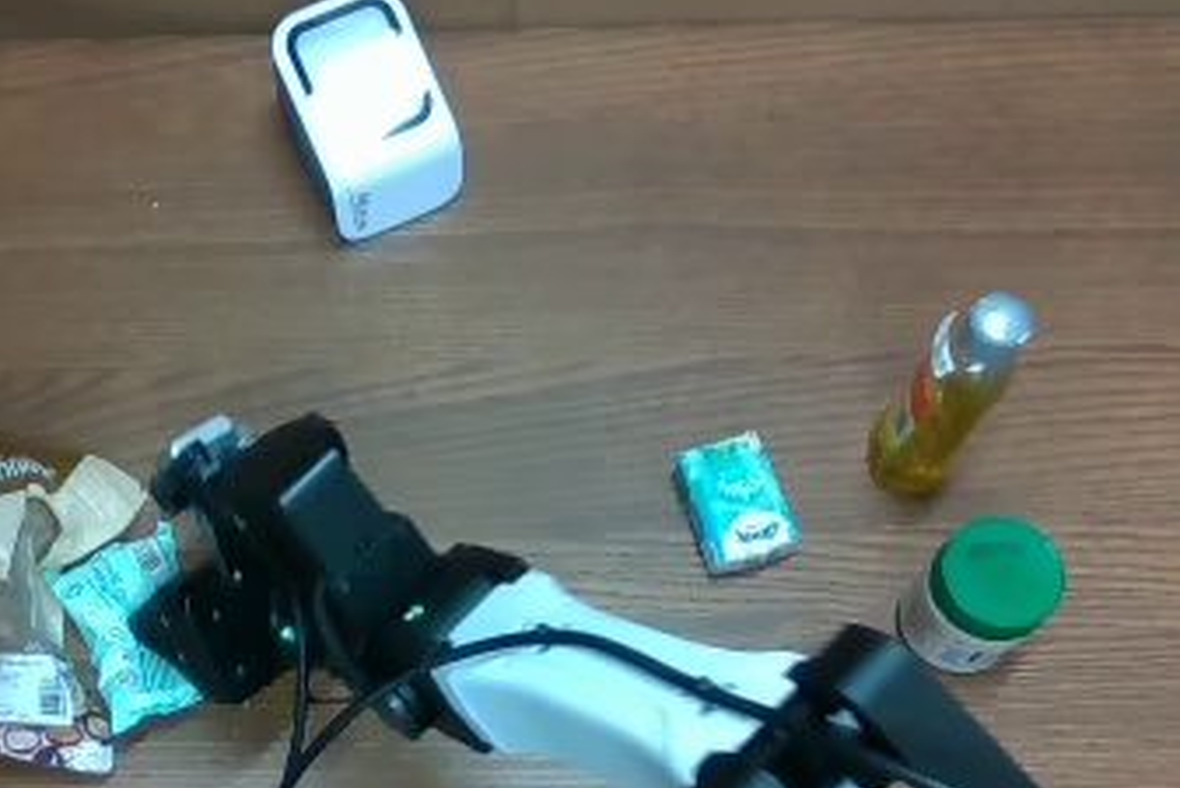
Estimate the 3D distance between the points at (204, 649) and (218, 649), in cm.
0.9
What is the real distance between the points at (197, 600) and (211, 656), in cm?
2.9
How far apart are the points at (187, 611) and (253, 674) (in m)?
0.052
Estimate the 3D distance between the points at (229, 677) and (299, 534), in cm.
12.9
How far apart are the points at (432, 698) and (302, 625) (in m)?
0.119
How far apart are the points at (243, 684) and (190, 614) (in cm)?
4.8
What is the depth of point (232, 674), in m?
0.812
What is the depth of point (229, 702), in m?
0.813
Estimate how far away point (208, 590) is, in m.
0.802
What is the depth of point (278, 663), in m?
0.831
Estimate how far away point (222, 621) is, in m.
0.808
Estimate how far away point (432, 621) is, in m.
0.676
